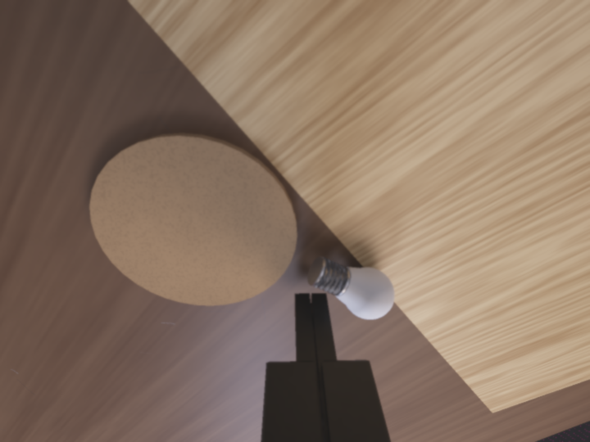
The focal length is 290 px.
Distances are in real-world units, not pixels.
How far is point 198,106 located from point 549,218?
0.156 metres

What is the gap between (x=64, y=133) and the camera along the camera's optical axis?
0.334ft

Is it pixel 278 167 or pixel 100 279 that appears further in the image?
pixel 100 279

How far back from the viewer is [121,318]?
6.00 inches

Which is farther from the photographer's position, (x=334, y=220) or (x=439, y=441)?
(x=439, y=441)

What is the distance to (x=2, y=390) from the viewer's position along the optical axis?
0.598 ft

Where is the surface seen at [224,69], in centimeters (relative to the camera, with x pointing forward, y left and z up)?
(9.3, 2.3, 5.0)

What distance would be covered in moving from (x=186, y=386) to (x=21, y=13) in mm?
200

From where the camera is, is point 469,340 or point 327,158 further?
point 469,340

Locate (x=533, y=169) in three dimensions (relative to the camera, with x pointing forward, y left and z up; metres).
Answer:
(0.116, -0.097, 0.021)

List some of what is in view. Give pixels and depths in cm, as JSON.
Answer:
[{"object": "coaster", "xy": [193, 219], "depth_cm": 11.8}, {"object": "bulb", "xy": [354, 286], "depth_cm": 12.1}]

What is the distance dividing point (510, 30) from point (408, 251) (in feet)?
0.291

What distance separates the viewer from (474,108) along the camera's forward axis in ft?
0.336

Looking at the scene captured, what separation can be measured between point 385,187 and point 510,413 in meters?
0.236

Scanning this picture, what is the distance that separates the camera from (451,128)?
0.106 metres

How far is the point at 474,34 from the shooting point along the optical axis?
0.091 metres

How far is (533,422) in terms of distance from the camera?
0.233 metres

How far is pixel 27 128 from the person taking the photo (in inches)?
3.96
